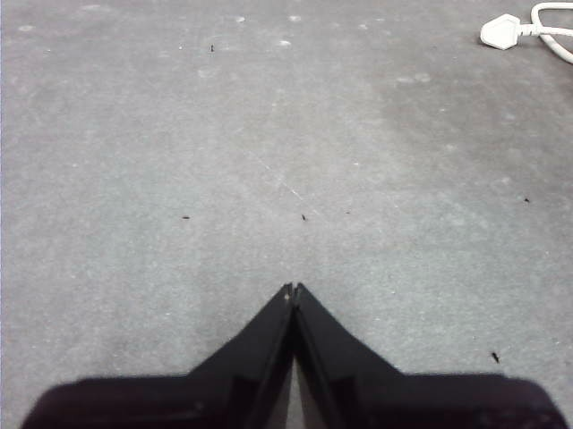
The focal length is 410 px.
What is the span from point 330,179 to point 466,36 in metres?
0.298

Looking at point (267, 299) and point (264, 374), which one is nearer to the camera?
point (264, 374)

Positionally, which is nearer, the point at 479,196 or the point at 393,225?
the point at 393,225

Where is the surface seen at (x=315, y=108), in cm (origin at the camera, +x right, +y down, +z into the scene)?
(1.9, -9.0, 34.1)

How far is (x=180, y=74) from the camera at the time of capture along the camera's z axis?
379 millimetres

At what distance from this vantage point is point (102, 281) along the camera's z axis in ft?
0.708

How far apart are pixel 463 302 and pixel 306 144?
15.7cm

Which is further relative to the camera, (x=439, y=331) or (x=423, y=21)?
(x=423, y=21)

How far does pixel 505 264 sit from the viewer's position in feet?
0.750

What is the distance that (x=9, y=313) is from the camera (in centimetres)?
20.2

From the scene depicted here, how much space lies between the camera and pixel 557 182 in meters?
0.278

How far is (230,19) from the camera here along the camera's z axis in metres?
0.478

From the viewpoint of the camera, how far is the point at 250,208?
25.6 cm

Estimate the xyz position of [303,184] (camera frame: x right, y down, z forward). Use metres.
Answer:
(0.007, -0.021, 0.273)

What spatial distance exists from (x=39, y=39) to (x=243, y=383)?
497mm

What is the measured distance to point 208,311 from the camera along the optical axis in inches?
8.05

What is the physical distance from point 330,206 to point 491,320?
0.110m
